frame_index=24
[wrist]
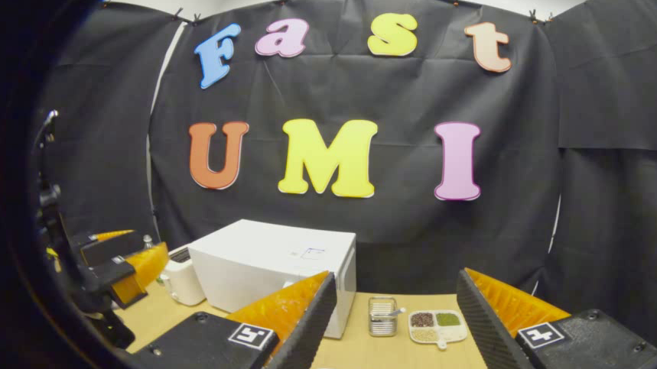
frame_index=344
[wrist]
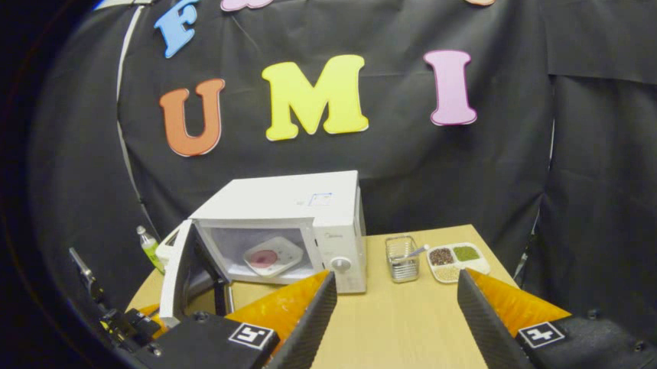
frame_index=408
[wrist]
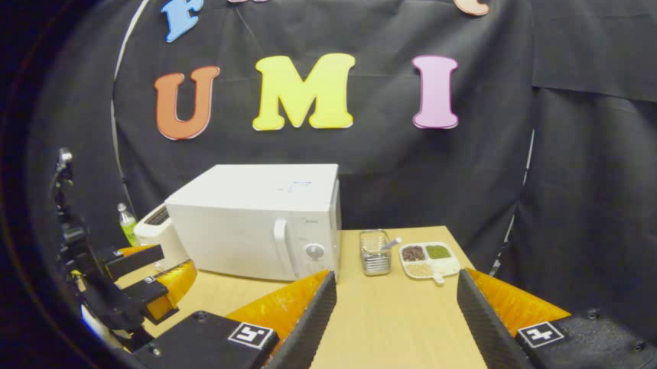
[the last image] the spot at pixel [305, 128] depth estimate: 833 millimetres
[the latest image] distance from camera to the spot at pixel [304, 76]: 775 millimetres
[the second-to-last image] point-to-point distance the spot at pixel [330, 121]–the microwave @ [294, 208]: 400 millimetres
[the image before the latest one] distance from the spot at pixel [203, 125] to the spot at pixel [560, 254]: 1510 millimetres
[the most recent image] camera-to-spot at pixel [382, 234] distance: 667 millimetres
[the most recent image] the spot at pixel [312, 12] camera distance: 680 millimetres
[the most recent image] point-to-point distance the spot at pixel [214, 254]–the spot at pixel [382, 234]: 466 millimetres
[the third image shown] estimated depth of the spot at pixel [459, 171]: 826 millimetres
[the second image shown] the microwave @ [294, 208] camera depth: 543 millimetres
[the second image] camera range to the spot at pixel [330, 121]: 794 millimetres
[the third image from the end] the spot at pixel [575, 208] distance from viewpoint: 515 millimetres
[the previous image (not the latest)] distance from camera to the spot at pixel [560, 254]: 617 millimetres
